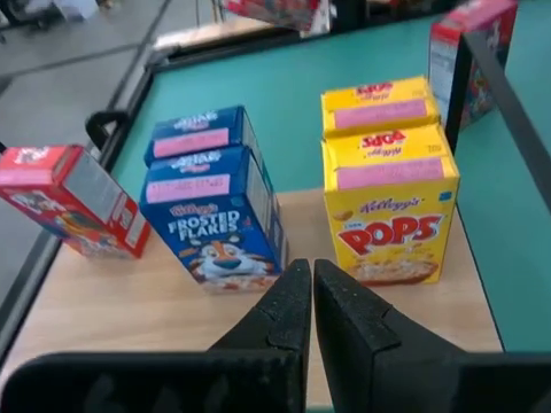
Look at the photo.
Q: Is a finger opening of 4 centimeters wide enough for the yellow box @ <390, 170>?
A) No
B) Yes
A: A)
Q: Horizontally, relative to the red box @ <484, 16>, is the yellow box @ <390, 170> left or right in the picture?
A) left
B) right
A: A)
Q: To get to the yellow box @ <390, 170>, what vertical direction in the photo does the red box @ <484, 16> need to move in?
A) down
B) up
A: A)
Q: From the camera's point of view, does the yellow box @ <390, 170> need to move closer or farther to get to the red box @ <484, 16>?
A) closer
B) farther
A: B)
